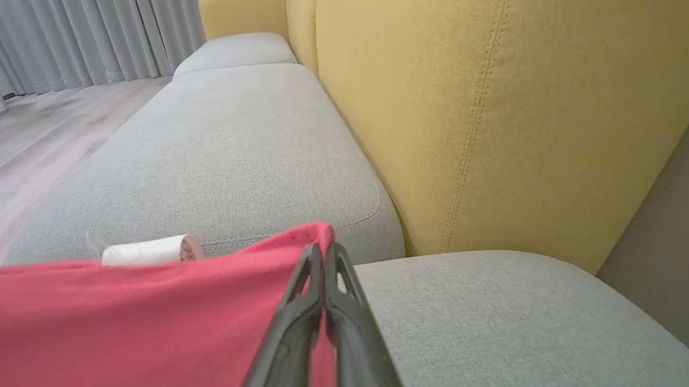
The estimated depth of the spot at <5, 159> from the camera is 146.7 cm.
The depth of the spot at <77, 54> exceeds that of the spot at <559, 250> by 226.9 cm.
The estimated depth of the spot at <506, 50> from the camera is 30.8 cm.
